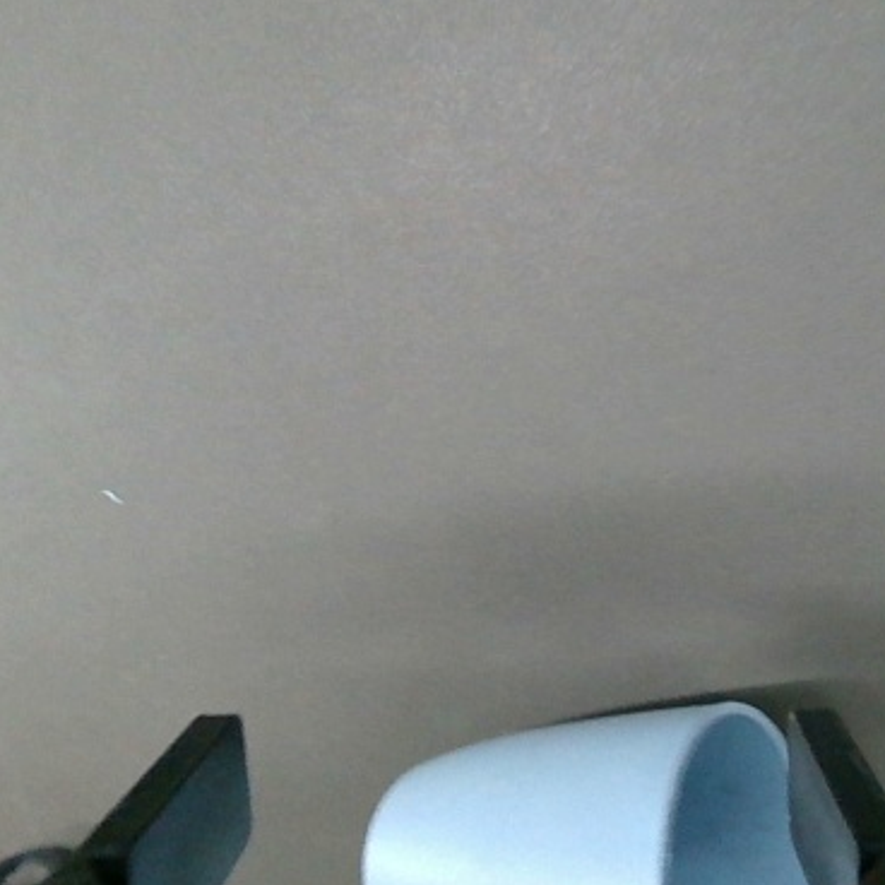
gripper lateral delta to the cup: 0.7 inches right
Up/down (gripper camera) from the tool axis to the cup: down
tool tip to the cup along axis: 1.2 inches
